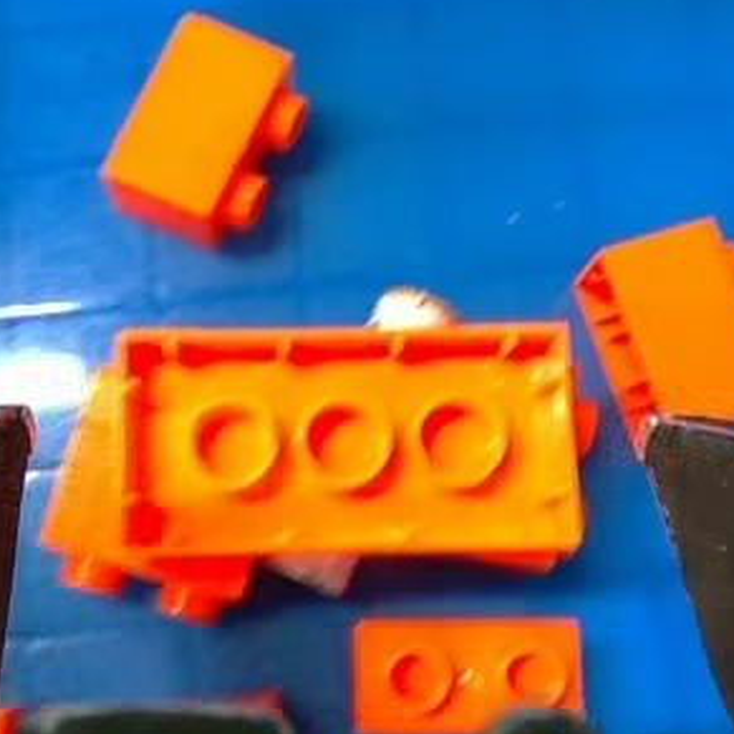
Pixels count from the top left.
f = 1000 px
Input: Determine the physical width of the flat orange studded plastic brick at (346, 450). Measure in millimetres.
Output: About 29 mm.
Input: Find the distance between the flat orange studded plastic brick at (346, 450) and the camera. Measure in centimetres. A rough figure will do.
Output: Close to 13 cm.
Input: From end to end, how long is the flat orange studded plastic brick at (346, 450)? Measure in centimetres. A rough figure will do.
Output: Looks like 6 cm.
